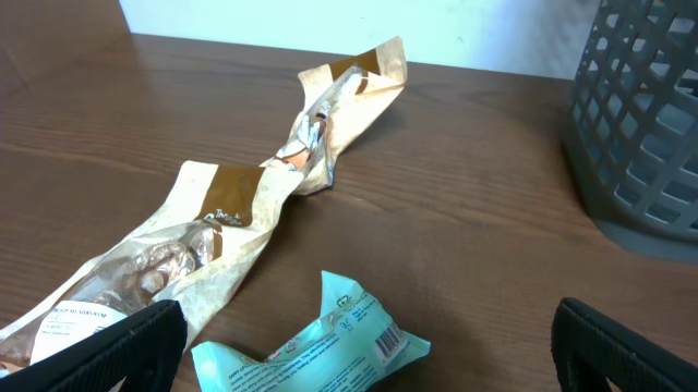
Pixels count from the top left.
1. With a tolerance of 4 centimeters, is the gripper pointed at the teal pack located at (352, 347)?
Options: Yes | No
No
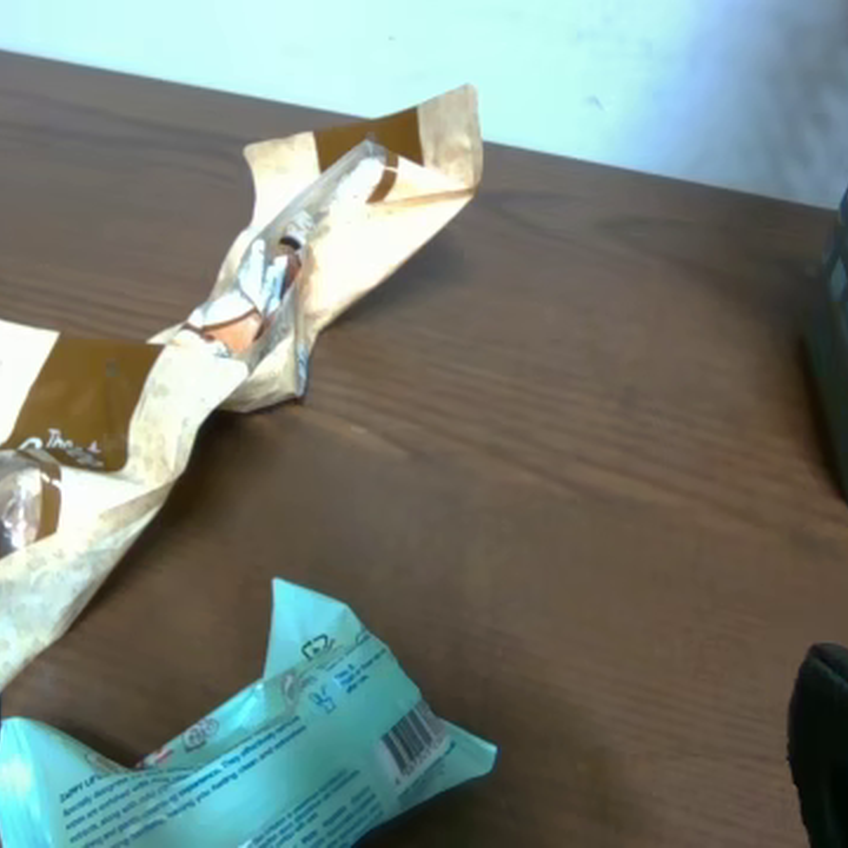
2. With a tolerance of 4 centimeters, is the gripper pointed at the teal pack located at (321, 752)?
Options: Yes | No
No
